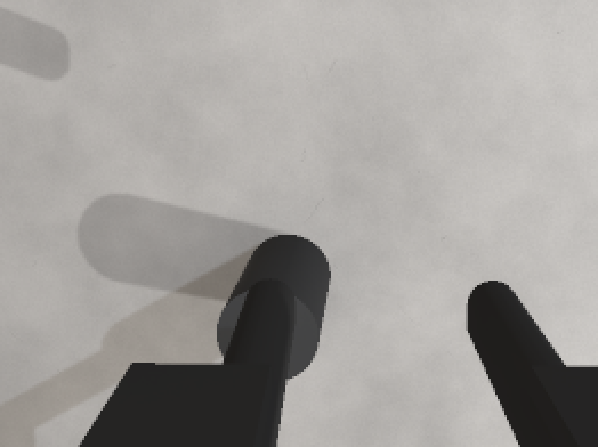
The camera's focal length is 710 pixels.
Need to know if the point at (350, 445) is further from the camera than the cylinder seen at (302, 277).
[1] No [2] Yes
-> 2
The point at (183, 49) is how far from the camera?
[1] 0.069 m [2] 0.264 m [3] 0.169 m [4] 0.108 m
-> 2
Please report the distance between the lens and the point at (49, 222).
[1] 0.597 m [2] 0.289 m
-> 2
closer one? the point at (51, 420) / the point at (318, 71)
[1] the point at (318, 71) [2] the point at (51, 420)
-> 1
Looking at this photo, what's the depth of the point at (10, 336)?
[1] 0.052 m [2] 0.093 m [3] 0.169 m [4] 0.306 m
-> 4
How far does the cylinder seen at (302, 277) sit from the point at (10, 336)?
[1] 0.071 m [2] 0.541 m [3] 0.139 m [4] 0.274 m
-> 3
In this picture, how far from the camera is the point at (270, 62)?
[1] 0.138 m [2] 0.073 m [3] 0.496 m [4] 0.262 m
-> 4
